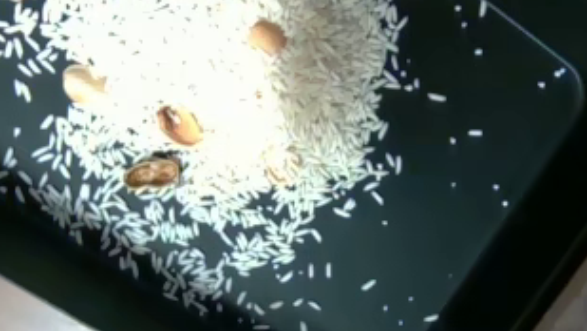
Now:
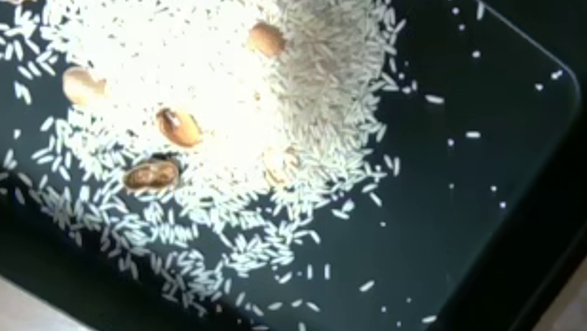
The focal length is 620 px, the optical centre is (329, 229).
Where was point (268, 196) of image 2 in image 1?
[269, 195]
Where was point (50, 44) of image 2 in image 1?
[50, 42]
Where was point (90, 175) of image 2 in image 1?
[90, 174]
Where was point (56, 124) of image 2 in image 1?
[56, 122]
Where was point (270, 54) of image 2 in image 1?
[271, 52]
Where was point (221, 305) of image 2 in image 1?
[222, 304]
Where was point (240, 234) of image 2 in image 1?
[241, 233]
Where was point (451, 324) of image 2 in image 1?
[453, 322]
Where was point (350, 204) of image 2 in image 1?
[351, 203]
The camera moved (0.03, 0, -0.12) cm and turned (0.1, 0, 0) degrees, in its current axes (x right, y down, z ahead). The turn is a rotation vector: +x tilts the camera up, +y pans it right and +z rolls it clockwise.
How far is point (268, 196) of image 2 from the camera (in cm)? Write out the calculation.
Same point in image 1: (269, 195)
Lens distortion: small
Without the rotation = (269, 195) rotated by (-0.1, 0, 0) degrees = (269, 196)
Parallax in x = 269 - 268 = 1 px, too small to triangulate
Depth: about 24.5 cm
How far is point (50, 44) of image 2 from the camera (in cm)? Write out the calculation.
Same point in image 1: (50, 42)
Lens distortion: small
Without the rotation = (50, 42) rotated by (-0.1, 0, 0) degrees = (50, 43)
Parallax in y = 43 - 44 = -1 px, too small to triangulate
Depth: about 22.9 cm
